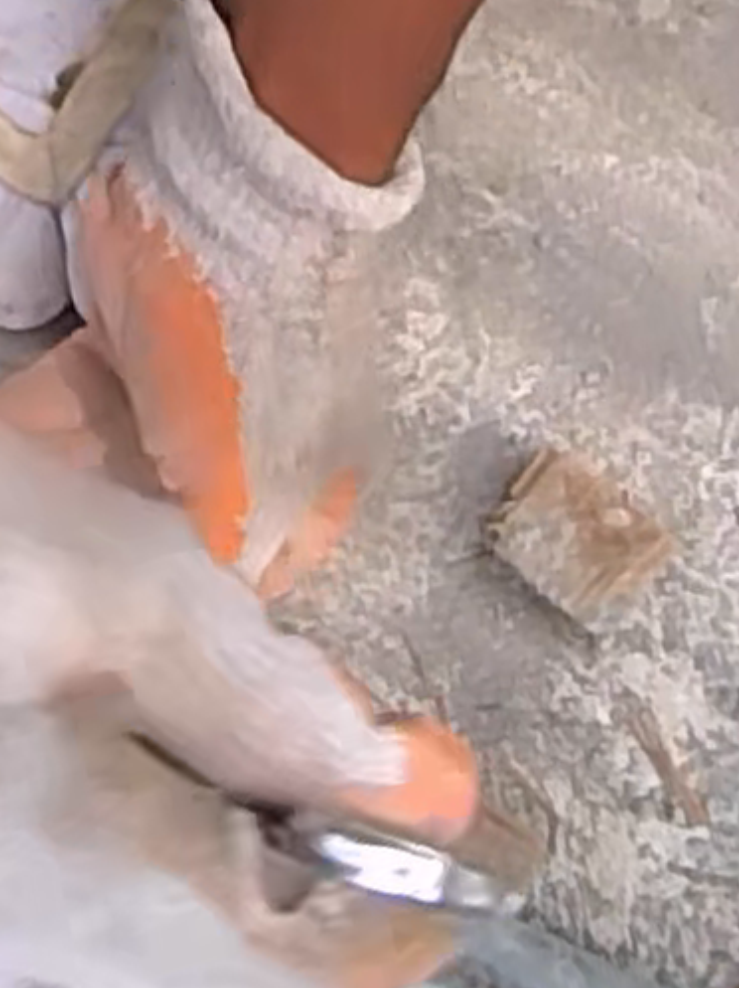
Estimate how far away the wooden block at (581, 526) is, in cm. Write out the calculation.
Edge pixels: (516, 476), (643, 592)
Actual span ≈ 4.9 cm
Span in pixels = √((643 - 516)² + (592 - 476)²) = 172 px
Focal length ≈ 1470 px
Depth = focal length · actual span / span in pixels = 1470 · 4.9 / 172 = 41.9 cm
